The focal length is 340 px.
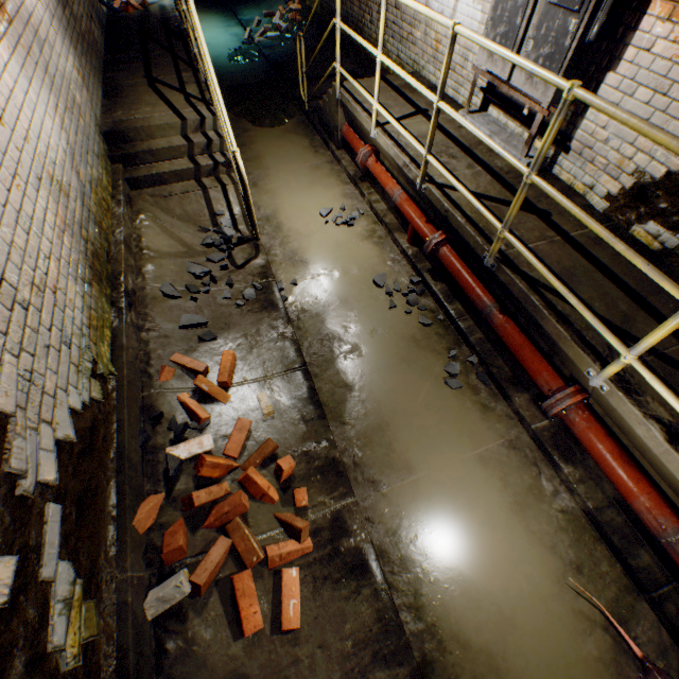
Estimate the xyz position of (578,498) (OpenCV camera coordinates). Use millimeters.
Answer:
(1888, 1252, 2680)

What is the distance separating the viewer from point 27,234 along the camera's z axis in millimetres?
2012

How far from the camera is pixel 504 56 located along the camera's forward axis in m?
2.24

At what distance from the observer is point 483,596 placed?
2.38 metres

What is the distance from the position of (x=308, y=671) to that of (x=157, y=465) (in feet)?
5.21

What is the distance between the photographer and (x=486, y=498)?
2740 millimetres

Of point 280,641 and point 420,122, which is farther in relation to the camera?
point 420,122

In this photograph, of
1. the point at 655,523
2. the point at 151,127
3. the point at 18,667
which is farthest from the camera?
the point at 151,127

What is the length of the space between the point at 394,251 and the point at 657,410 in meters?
3.06

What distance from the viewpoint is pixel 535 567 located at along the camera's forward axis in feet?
8.13

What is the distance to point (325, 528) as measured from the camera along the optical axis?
248 cm

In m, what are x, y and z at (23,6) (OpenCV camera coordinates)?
(-2.71, -2.86, 2.92)

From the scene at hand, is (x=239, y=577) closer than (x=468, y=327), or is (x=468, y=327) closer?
(x=239, y=577)

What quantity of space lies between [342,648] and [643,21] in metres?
4.96

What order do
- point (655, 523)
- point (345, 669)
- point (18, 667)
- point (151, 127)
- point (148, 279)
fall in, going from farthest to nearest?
point (151, 127) → point (148, 279) → point (655, 523) → point (345, 669) → point (18, 667)

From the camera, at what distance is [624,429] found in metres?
2.36

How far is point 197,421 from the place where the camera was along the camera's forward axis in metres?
2.69

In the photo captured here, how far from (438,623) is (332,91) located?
21.0ft

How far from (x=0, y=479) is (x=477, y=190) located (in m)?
4.08

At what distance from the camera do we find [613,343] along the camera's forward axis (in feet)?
6.88

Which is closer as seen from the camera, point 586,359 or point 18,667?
point 18,667

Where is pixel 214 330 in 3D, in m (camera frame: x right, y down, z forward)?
(-1.25, -0.09, 3.39)

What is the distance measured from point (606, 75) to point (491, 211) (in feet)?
4.56
